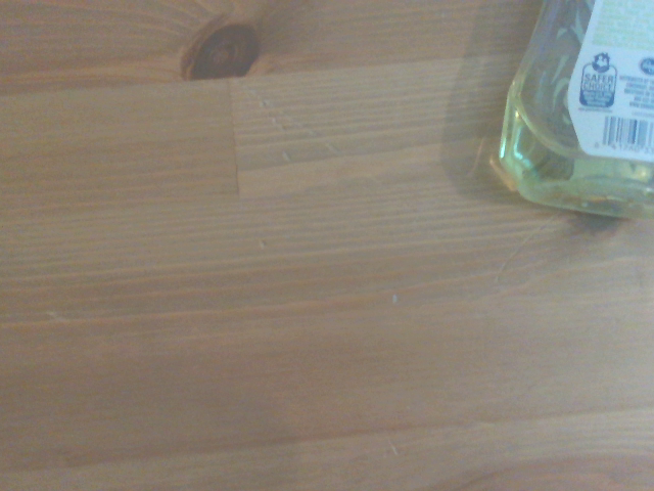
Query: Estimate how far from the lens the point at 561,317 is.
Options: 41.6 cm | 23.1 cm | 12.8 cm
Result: 23.1 cm
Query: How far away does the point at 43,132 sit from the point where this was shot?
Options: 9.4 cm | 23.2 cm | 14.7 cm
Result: 23.2 cm
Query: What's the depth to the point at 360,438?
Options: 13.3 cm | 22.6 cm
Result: 22.6 cm
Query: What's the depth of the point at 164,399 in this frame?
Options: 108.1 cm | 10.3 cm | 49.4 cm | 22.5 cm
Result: 22.5 cm
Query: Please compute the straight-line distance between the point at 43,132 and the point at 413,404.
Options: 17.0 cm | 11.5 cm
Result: 17.0 cm
